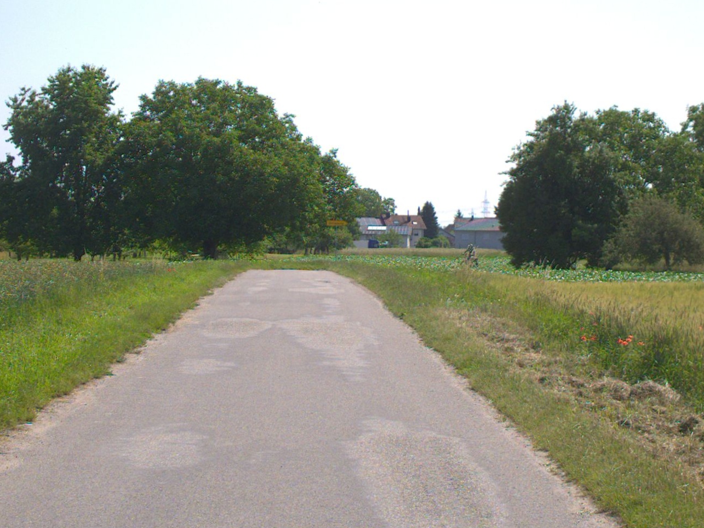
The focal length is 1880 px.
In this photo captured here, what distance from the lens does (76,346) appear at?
67.1ft

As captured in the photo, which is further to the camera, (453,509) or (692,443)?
(692,443)

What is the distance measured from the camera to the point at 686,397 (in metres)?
16.1

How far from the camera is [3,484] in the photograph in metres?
11.3

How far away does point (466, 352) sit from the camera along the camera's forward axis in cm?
2224

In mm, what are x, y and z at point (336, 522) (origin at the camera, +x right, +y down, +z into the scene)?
(-81, 1354, 9915)

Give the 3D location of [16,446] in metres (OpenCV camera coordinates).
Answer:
(-2.37, 1.28, 13.18)

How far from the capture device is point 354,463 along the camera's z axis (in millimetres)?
12343

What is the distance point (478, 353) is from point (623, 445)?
9.26 m

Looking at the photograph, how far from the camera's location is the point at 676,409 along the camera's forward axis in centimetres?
1554

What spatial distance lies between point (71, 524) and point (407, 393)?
8.25 m

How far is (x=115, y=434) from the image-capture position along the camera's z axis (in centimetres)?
1417

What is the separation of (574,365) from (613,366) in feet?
1.49

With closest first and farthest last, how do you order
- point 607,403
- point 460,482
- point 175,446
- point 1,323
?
1. point 460,482
2. point 175,446
3. point 607,403
4. point 1,323

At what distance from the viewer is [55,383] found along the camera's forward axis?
16569 mm

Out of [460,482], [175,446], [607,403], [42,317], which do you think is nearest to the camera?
[460,482]

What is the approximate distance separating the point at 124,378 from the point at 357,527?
9685mm

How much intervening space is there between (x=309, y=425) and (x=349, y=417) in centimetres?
79

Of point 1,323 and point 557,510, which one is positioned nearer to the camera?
point 557,510

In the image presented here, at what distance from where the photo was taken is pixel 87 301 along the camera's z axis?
29.4 metres

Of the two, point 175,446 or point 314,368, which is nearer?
point 175,446

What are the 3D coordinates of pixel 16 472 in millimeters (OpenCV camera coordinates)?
(-2139, 1320, 11903)

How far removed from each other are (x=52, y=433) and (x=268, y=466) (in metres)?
3.02
